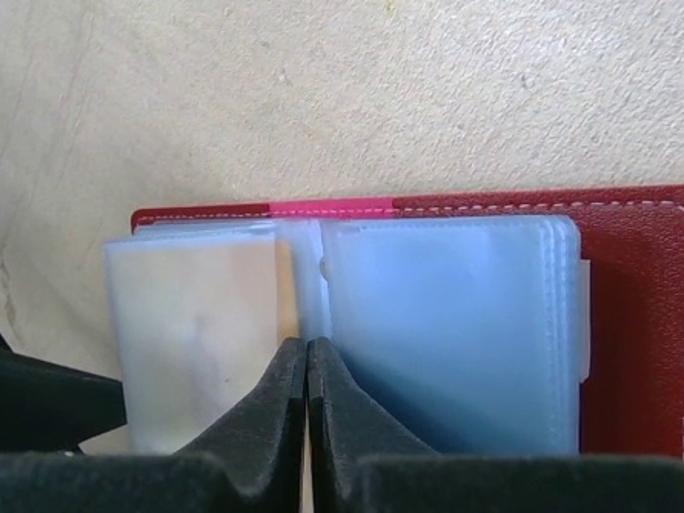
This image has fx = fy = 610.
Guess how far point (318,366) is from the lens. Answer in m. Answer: about 0.120 metres
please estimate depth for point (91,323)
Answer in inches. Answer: about 9.1 inches
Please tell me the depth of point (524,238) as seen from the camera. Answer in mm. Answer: about 101 millimetres
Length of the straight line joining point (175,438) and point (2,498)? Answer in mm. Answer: about 143 millimetres
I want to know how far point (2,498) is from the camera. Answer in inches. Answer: about 1.2 inches
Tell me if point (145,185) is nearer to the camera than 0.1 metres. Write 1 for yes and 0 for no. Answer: 0
